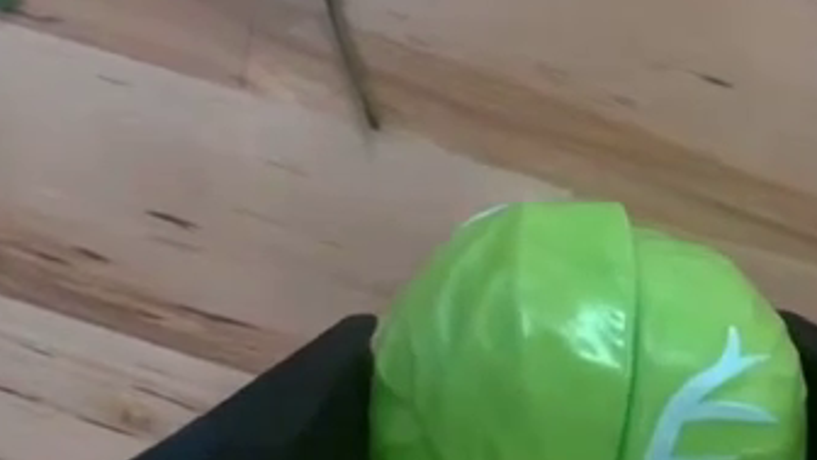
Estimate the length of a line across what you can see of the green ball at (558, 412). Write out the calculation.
True span: about 4.7 cm
Edges: (370, 412), (806, 412)
Span in pixels = 806 - 370 = 436 px
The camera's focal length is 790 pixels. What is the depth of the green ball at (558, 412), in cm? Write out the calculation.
Depth = focal length * true span / span in pixels = 790 * 4.7 / 436 = 8.5 cm
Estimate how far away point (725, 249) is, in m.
0.114
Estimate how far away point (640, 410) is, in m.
0.079
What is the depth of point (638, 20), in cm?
10.7
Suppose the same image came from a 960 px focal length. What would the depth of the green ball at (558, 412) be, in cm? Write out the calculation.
Depth = focal length * true span / span in pixels = 960 * 4.7 / 436 = 10.3 cm
